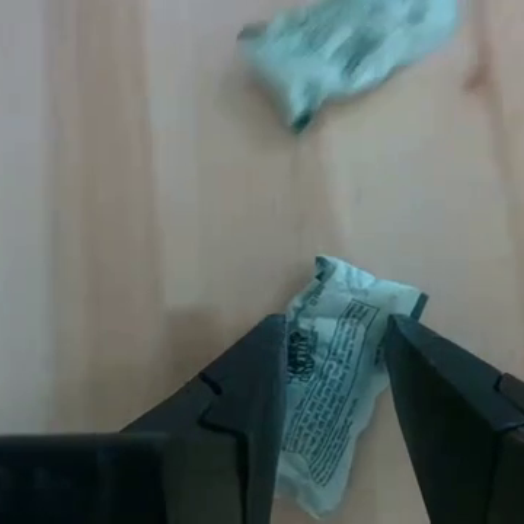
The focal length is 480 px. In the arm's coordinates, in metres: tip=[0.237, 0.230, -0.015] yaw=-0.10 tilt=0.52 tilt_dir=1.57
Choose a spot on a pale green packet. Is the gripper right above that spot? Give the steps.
Pale green packet: pixel (339, 312)
Going straight down, the gripper lands at: (348, 340)
Error right in the picture ≈ -0.003 m
Error up in the picture ≈ 0.006 m
Picture right, in the arm's axes = (cos(yaw), sin(yaw)) = (cos(-0.10), sin(-0.10)) = (0.995, -0.100)
Picture up, in the arm's axes = (-sin(yaw), cos(yaw)) = (0.100, 0.995)
Move = error right × picture right + error up × picture up = -0.003 × (0.995, -0.100) + 0.006 × (0.100, 0.995) = (-0.002, 0.006) m
Target = tip + move = (0.237, 0.230) + (-0.002, 0.006) = (0.235, 0.236) m
Distance to move = √((-0.002)² + 0.006²) = 0.006 m
Lined up (within 0.02 m)? 0.006 < 0.02, so yes
